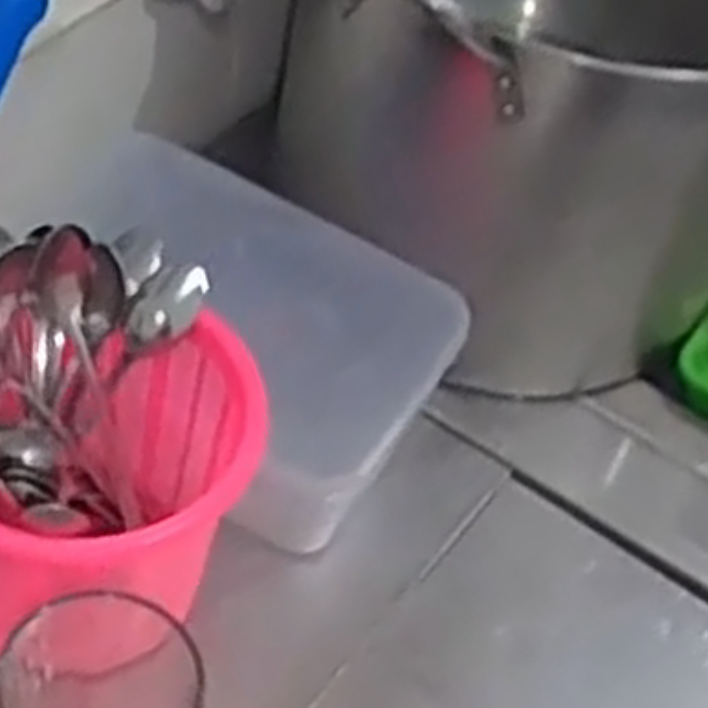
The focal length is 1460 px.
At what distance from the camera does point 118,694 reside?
0.633m

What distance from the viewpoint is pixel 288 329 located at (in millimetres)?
782

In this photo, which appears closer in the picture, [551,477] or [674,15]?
[551,477]

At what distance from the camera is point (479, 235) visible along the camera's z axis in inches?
34.89

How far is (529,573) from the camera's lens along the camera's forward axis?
0.806 m

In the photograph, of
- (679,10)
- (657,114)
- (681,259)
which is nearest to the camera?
(657,114)

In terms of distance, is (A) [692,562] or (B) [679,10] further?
(B) [679,10]

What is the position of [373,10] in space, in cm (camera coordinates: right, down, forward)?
(1.0, -19.3, 83.0)

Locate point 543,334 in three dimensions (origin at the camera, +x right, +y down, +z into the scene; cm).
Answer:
(11.4, -1.1, 90.3)

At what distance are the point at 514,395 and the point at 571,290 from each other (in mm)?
76

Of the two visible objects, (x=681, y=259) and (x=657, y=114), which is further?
(x=681, y=259)

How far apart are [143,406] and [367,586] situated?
0.152 meters

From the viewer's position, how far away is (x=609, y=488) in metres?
0.897

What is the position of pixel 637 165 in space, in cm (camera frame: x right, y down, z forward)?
(15.5, -10.4, 82.9)

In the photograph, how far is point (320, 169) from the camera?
92.6cm

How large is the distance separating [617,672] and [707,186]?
273 mm

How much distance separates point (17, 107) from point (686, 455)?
0.448m

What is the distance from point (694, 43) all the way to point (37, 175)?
44.6 cm

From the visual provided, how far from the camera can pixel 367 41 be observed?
84.9cm

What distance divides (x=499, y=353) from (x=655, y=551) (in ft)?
0.516

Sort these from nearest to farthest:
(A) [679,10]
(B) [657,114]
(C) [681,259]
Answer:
(B) [657,114] → (C) [681,259] → (A) [679,10]

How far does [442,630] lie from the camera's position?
0.764 meters

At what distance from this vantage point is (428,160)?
0.875 m
